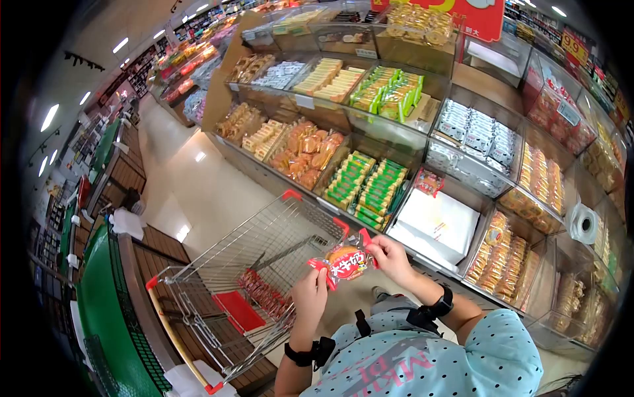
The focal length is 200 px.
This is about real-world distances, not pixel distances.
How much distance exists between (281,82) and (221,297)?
0.98 m

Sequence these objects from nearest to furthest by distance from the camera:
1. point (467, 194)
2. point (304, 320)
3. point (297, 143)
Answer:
point (304, 320), point (467, 194), point (297, 143)

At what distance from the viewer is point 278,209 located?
95.0 cm

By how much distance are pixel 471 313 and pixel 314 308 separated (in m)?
0.30

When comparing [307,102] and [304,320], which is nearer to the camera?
[304,320]

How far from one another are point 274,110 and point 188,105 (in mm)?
1112

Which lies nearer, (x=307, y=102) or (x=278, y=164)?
(x=307, y=102)

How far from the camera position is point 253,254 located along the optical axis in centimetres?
96.3

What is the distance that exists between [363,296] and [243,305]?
773 millimetres

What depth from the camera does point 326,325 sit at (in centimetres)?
114.5

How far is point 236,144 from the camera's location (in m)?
1.05

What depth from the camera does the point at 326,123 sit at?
0.86 metres

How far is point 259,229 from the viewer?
898mm

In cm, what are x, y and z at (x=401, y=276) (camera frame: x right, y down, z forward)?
(12.1, 14.4, 31.5)

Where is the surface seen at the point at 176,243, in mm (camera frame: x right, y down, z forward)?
(-1449, 472, 1461)

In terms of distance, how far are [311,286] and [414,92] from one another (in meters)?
0.65

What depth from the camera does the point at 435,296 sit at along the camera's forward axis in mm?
300

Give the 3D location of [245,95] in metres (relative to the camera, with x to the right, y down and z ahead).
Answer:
(-0.562, -0.643, 1.141)

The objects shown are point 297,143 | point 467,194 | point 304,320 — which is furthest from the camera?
point 297,143

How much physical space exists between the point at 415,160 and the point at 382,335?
621 mm

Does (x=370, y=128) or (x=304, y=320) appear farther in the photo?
(x=370, y=128)

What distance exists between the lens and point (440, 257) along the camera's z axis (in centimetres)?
60.6

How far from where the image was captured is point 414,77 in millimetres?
614
